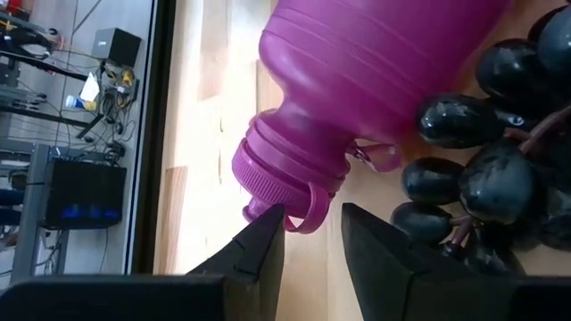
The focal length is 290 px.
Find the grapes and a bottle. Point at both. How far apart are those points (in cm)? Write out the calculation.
Grapes: at (487, 152), depth ≈ 8.0 cm
Bottle: at (375, 80), depth ≈ 8.8 cm
Gap across the image ≈ 3.7 cm
Depth gap = 8.8 - 8.0 = 0.8 cm
Distance = sqrt(gap across the image^2 + depth gap^2) = sqrt(3.7^2 + 0.8^2) = 3.8 cm
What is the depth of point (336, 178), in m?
0.106
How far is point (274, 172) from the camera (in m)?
0.105
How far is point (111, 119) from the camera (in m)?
2.822
